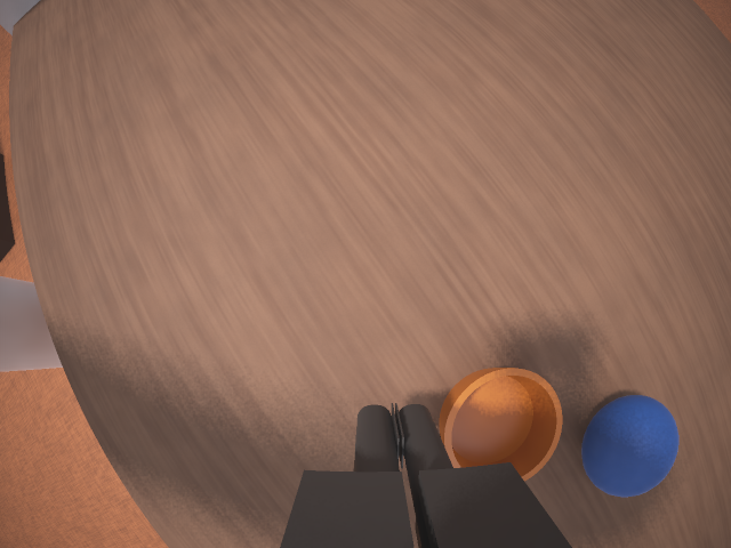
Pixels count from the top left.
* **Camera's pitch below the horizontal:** 82 deg
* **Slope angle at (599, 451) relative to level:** 78 deg
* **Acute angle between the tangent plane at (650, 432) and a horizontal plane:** 36 deg
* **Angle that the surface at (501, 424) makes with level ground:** 0 deg
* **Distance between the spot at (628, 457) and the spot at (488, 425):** 0.08m
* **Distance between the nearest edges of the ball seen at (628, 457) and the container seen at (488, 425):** 0.02m
